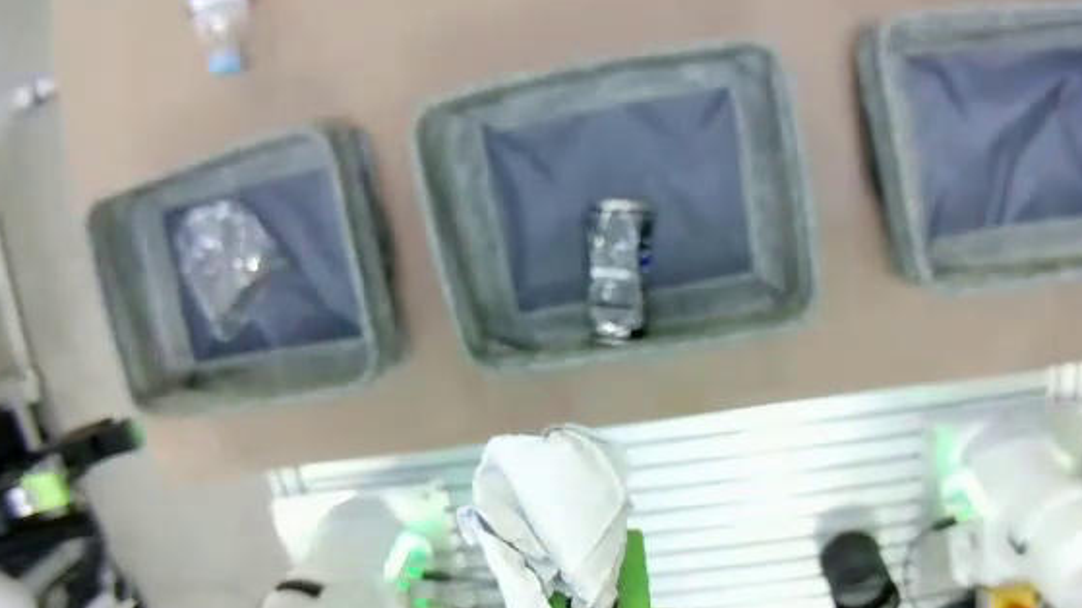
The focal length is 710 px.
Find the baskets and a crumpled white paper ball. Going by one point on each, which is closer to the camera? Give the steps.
Baskets: at (523, 328), depth ≈ 61.9 cm
Crumpled white paper ball: at (552, 523), depth ≈ 13.0 cm
Comparison: 13.0 < 61.9
Closer to the camera: crumpled white paper ball
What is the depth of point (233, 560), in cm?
194.6
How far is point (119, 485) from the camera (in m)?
1.917
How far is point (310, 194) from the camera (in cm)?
59.8
